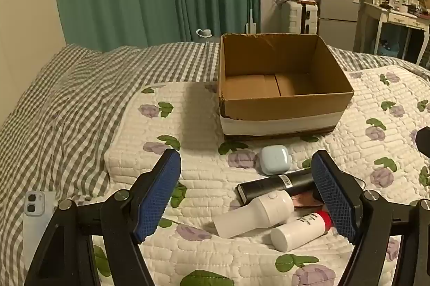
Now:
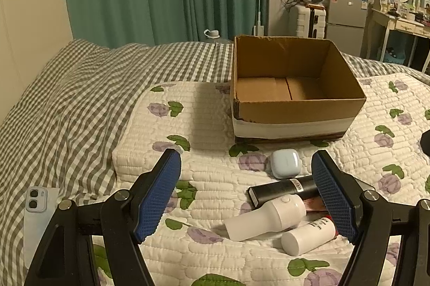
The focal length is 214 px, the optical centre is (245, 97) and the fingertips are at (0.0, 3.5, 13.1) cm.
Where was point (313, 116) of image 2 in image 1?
[302, 112]
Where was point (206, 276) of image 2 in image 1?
[195, 272]
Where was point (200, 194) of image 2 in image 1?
[190, 192]
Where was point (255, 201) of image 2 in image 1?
[243, 198]
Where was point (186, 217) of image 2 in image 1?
[177, 216]
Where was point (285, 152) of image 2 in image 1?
[274, 148]
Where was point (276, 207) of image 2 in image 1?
[263, 204]
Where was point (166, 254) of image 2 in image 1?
[156, 252]
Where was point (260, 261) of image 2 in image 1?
[248, 257]
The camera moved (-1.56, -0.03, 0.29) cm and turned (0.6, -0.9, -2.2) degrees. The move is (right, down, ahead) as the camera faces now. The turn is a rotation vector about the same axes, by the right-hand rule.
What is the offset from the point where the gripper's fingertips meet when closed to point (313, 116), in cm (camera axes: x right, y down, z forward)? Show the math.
Same point in image 1: (302, 112)
Lens distortion: too large to triangulate
Depth by eye ≈ 31.6 cm
Right of the camera ≈ 10.5 cm
Down from the camera ≈ 3.0 cm
From the fingertips = (right, down, depth) - fingertips = (10.5, 3.0, 31.6) - (0.0, 3.5, 13.1) = (10.5, -0.5, 18.5) cm
Between the fingers? no
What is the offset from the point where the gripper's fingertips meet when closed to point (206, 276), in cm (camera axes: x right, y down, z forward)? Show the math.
Same point in image 1: (195, 272)
Lens distortion: too large to triangulate
Depth by eye ≈ 14.9 cm
Right of the camera ≈ -3.7 cm
Down from the camera ≈ 17.2 cm
From the fingertips = (right, down, depth) - fingertips = (-3.7, 17.2, 14.9) - (0.0, 3.5, 13.1) = (-3.7, 13.7, 1.8) cm
Between the fingers? no
